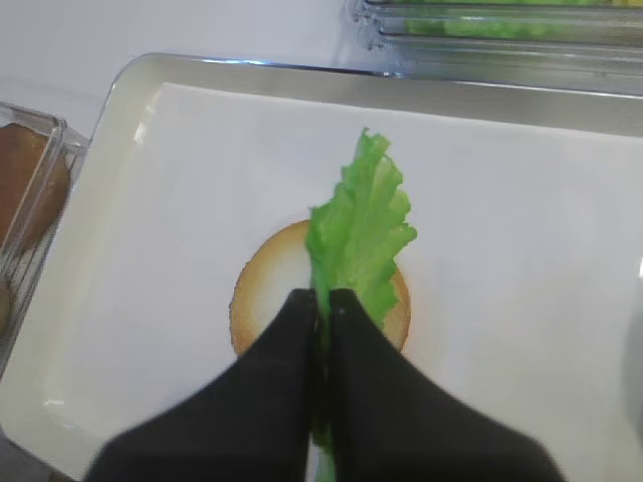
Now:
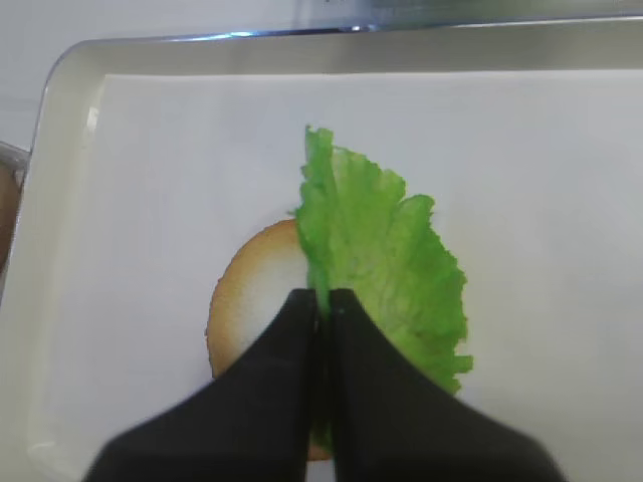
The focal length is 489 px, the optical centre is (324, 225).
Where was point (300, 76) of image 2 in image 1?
[333, 106]
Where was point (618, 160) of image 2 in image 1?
[580, 201]
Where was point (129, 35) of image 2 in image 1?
[187, 53]
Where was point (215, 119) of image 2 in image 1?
[255, 132]
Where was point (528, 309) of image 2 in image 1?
[499, 312]
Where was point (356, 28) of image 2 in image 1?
[386, 74]
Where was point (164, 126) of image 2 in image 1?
[209, 132]
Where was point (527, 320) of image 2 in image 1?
[497, 321]
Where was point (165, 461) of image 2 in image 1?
on the gripper
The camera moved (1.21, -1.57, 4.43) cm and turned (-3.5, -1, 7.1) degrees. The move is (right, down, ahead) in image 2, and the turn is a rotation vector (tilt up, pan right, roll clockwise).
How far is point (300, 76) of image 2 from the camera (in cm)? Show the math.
Match in image 1: (333, 106)
Lens distortion: small
Corrected for the turn = (333, 106) rotated by (3.5, 1, -7.1) degrees = (325, 73)
Shift in x = 325 - 300 = 25 px
Pixels from centre = 325 - 324 = 1 px
Depth = (focal length · move right - pixels from centre · move ahead) / shift = (489 · 1.21 - 1 · 4.43) / 25 = (591.69 - 4.43) / 25 = 587.26 / 25 = 23.5 cm
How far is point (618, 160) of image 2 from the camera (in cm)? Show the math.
Match in image 1: (580, 201)
Lens distortion: small
Corrected for the turn = (580, 201) rotated by (3.5, 1, -7.1) degrees = (586, 138)
Shift in x = 586 - 618 = -32 px
Pixels from centre = 586 - 324 = 262 px
Depth = (focal length · move right - pixels from centre · move ahead) / shift = (489 · 1.21 - 262 · 4.43) / (-32) = (591.69 - 1160.66) / (-32) = -568.97 / (-32) = 17.8 cm
